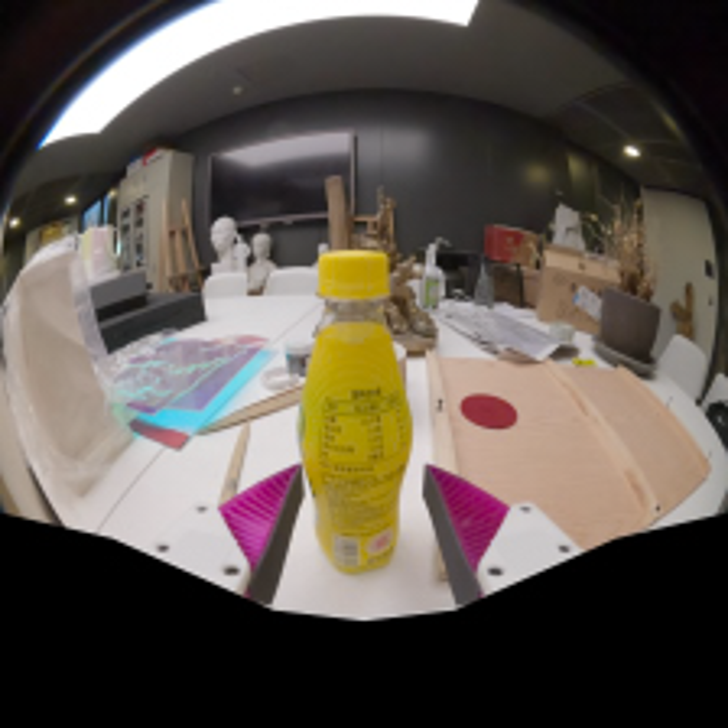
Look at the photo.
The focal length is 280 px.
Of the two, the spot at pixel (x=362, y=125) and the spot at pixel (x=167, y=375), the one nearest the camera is the spot at pixel (x=167, y=375).
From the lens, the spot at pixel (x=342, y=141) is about 2.0m away.
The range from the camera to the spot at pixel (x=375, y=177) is 2.2m.
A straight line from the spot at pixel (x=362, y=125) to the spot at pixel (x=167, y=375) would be 2.7m long.
